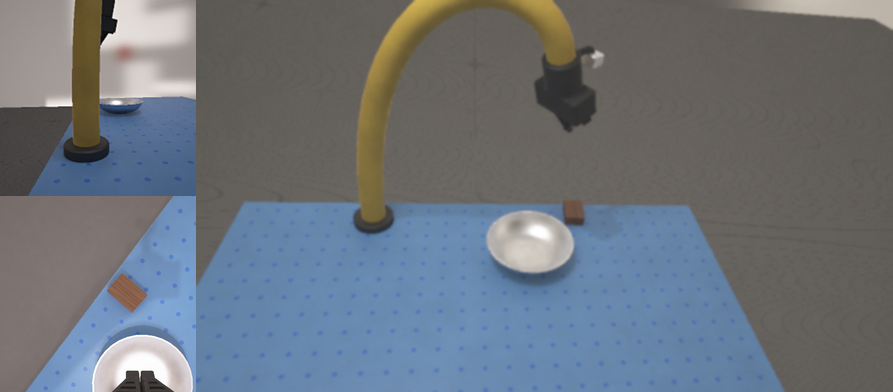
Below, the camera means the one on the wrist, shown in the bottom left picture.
[INFO] fingertip move to the block: 1 centimetre to the left, 0 centimetres up, 27 centimetres forward.
[INFO] range to the bowl from gripper tips: 29 centimetres.
